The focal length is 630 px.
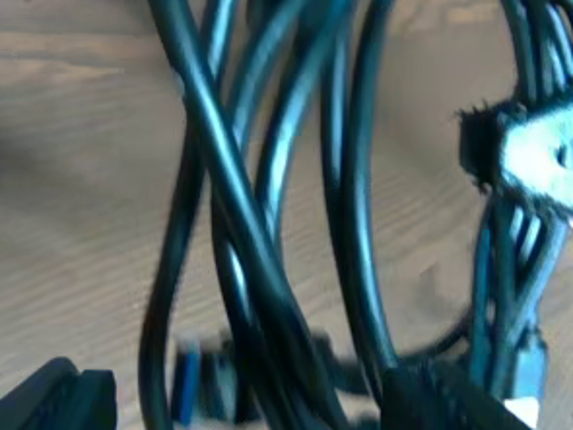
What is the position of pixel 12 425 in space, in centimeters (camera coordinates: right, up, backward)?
(-3.1, -2.4, -7.2)

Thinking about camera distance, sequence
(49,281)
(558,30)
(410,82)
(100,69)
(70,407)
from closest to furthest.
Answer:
1. (70,407)
2. (558,30)
3. (49,281)
4. (100,69)
5. (410,82)

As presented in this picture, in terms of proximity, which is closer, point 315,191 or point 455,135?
point 315,191

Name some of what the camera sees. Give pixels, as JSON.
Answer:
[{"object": "blue-tipped plug", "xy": [201, 386]}]

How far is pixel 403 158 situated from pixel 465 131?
12.56 inches

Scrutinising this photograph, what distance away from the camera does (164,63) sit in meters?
0.359

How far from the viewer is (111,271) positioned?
0.990 ft

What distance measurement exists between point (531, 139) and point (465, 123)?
0.061 ft

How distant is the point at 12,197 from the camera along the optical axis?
280 mm

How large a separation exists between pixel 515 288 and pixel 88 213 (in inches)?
8.12

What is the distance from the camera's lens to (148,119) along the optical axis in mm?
341

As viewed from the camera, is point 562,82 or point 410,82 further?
point 410,82

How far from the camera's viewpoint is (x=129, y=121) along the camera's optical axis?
332 millimetres

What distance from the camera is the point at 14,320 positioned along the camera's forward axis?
267 millimetres

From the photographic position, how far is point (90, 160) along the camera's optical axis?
31.1cm

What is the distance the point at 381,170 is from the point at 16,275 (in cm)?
27.0

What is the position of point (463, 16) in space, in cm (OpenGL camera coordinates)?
(17.4, 19.6, -62.1)

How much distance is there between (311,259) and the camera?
1.272ft
